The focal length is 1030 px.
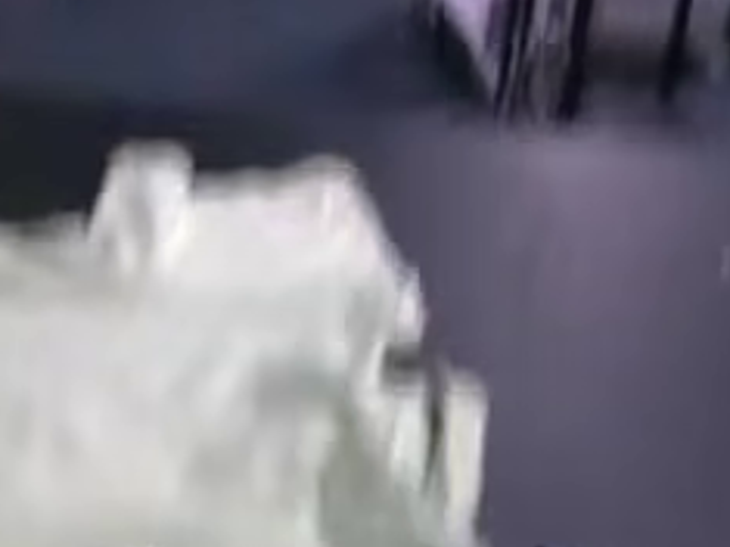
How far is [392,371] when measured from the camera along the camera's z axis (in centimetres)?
49.8

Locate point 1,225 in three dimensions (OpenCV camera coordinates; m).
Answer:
(-0.226, -0.030, 0.624)

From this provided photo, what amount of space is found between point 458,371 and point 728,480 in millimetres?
133

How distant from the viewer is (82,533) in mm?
372

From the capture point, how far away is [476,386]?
0.499 meters

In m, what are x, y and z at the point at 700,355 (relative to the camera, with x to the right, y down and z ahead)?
(0.175, 0.044, 0.545)

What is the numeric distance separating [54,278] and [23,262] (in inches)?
1.08

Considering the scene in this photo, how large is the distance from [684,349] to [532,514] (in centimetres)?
17.8

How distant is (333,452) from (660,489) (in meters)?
0.139

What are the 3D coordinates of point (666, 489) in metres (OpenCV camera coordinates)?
(0.127, 0.092, 0.437)

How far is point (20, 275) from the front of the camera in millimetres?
548

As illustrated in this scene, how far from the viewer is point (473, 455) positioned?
1.446 feet

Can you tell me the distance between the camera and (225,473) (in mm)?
416

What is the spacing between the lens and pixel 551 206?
72.1 centimetres

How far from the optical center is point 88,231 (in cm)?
61.5

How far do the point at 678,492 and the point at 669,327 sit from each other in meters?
0.154

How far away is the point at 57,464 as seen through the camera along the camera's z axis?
0.407 metres
